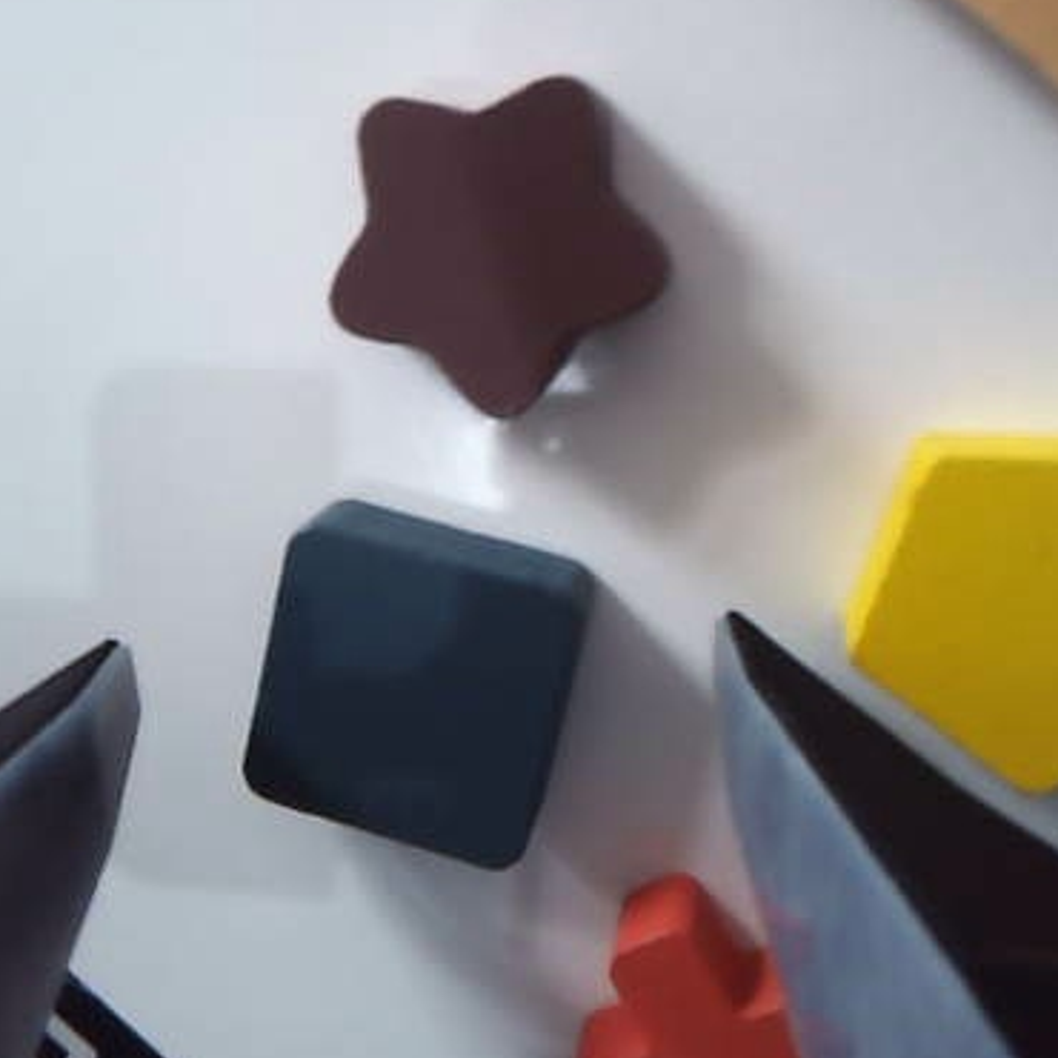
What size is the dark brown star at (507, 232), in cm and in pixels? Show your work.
True size: about 3.2 cm
Opposite edges: (331, 310), (619, 184)
Apparent size = sqrt((619 - 331)^2 + (310 - 184)^2) = 314 px
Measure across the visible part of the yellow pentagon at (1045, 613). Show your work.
True size: about 3.5 cm
Opposite edges: (1042, 790), (1049, 433)
Apparent size = sqrt((1049 - 1042)^2 + (790 - 433)^2) = 357 px
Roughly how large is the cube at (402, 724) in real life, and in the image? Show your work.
True size: about 3.5 cm
Opposite edges: (372, 834), (456, 528)
Apparent size = sqrt((456 - 372)^2 + (834 - 528)^2) = 317 px
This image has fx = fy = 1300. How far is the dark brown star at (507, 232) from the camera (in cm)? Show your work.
Distance from the camera = focal length * true size / apparent size = 1300 * 3.2 / 314 = 13.2 cm
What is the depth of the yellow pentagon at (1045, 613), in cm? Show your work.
Distance from the camera = focal length * true size / apparent size = 1300 * 3.5 / 357 = 12.7 cm
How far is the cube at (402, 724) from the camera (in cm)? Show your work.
Distance from the camera = focal length * true size / apparent size = 1300 * 3.5 / 317 = 14.4 cm
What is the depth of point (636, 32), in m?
0.13
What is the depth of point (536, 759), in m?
0.14
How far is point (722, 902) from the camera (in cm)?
15.4
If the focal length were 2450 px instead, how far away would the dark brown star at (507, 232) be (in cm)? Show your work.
Distance from the camera = focal length * true size / apparent size = 2450 * 3.2 / 314 = 25.0 cm
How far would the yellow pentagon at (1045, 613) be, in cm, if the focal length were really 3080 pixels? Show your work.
Distance from the camera = focal length * true size / apparent size = 3080 * 3.5 / 357 = 30.2 cm
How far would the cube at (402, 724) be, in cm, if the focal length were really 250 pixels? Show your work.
Distance from the camera = focal length * true size / apparent size = 250 * 3.5 / 317 = 2.8 cm
